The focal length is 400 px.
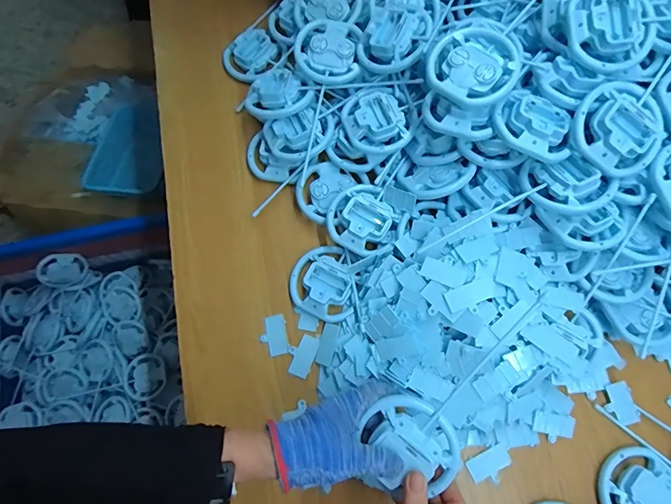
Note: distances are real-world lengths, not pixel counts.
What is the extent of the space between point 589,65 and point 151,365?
3.481ft

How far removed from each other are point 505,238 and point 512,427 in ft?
0.782

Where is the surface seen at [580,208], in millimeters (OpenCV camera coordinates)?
(283, -51, 457)

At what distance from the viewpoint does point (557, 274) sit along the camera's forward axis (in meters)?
0.499

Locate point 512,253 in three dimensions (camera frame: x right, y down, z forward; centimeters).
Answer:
(22.4, 0.2, 50.4)

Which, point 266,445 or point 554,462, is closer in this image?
point 266,445

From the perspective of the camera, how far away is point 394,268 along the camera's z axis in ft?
1.663

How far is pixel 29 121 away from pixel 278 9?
109.0cm

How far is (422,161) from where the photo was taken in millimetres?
561

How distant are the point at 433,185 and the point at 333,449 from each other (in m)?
0.338

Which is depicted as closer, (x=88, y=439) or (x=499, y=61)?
(x=88, y=439)

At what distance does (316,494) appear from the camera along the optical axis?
0.493 metres

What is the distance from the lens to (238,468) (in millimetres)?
365

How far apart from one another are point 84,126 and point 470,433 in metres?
1.484

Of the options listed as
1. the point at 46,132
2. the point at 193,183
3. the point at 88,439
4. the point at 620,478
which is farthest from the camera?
the point at 46,132

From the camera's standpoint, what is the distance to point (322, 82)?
60.1 cm

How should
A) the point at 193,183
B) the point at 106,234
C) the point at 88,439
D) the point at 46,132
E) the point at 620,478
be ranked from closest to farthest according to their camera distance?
the point at 88,439 < the point at 620,478 < the point at 193,183 < the point at 106,234 < the point at 46,132

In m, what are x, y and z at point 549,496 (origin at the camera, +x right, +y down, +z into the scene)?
(0.260, 0.295, 0.484)

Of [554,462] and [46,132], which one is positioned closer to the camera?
[554,462]

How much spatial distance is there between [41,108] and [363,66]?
1.236 meters

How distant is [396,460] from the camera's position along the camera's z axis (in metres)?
0.375

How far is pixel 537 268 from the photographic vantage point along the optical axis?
50.3cm

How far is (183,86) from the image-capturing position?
2.199ft
